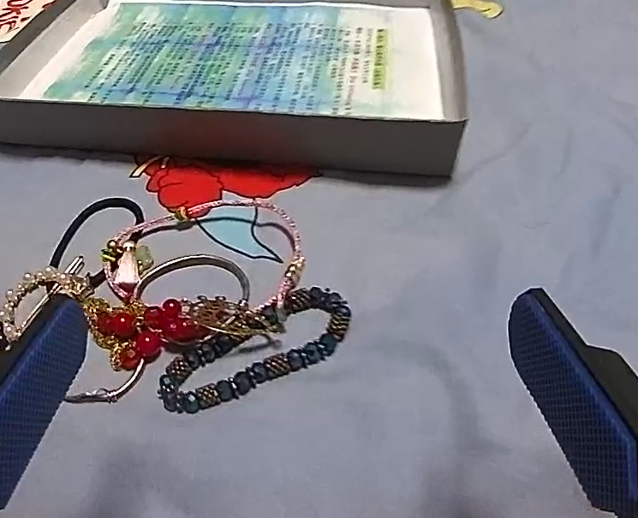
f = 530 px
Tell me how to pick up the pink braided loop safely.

Grip it gently by a free part of the cord and lift slowly, so it doesn't snag on the pieces it overlaps.

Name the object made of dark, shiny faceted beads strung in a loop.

It is a beaded bracelet.

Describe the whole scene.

A small tangle of jewellery lies on a blue-grey cloth with a colourful print. Behind it is a shallow grey box with a blue and green printed design inside, and two blue gripper fingers reach in from the left and right edges.

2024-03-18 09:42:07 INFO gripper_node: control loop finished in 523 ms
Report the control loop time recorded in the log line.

523 ms

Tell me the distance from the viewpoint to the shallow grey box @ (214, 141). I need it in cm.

25.7 cm

